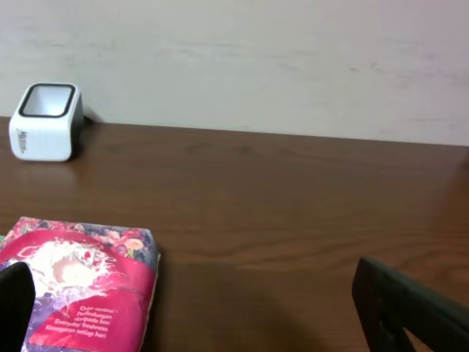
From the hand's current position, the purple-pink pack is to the left.
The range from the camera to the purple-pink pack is 9 inches.
